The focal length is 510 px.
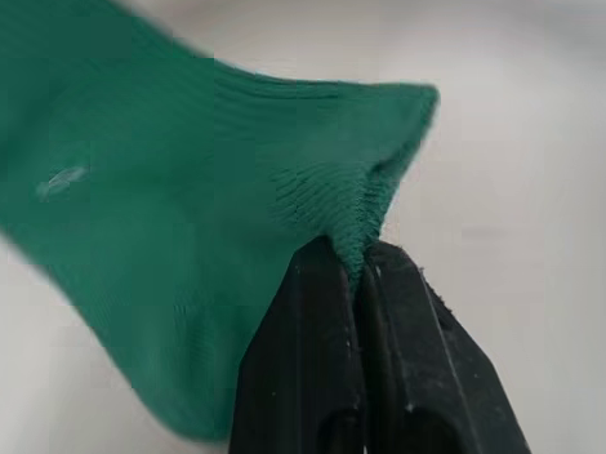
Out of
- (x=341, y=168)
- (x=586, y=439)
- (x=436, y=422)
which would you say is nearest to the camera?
(x=436, y=422)

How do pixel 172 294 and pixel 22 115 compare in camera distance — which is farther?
pixel 22 115

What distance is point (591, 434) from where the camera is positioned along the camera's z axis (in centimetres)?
11.0

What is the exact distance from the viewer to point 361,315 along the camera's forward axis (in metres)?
0.073

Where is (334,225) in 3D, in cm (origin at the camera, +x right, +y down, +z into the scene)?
(0.5, 0.0, 8.3)

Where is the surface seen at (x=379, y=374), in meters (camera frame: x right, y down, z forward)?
(0.009, 0.018, 0.065)

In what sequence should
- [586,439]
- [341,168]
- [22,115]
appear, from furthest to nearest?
[22,115], [586,439], [341,168]

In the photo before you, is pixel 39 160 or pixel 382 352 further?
pixel 39 160

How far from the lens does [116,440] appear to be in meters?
0.102

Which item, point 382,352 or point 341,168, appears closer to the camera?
point 382,352

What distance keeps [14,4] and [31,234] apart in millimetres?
61

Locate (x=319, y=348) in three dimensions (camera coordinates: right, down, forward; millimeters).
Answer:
(2, 14, 62)

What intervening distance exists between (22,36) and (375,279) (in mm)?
121

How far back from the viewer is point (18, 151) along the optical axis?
5.78 inches

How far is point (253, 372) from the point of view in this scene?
0.211 feet

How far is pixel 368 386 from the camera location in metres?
0.067

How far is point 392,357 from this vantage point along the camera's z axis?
0.206 feet

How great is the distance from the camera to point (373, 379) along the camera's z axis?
2.59 inches

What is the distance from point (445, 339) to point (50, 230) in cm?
11.1

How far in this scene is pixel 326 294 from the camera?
2.71 inches

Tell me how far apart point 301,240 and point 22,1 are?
10.3 centimetres

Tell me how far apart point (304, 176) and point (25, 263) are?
8.2 cm

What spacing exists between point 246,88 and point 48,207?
0.214 ft
